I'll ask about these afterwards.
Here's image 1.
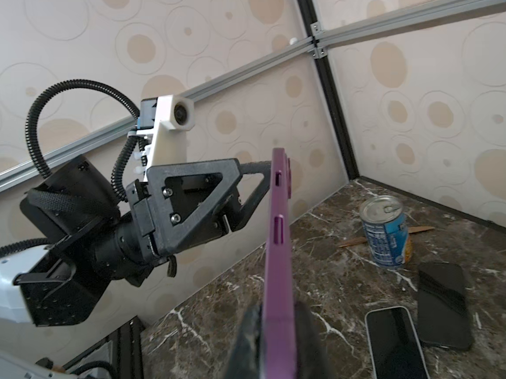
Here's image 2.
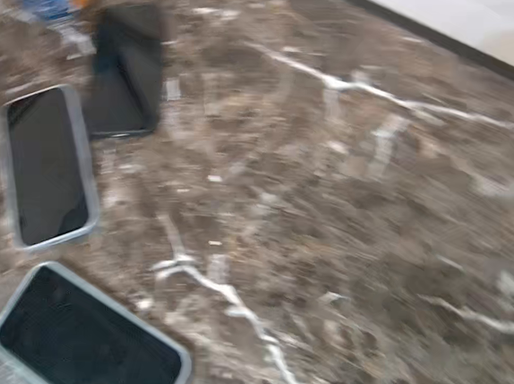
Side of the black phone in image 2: left.
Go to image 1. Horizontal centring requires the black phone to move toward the left.
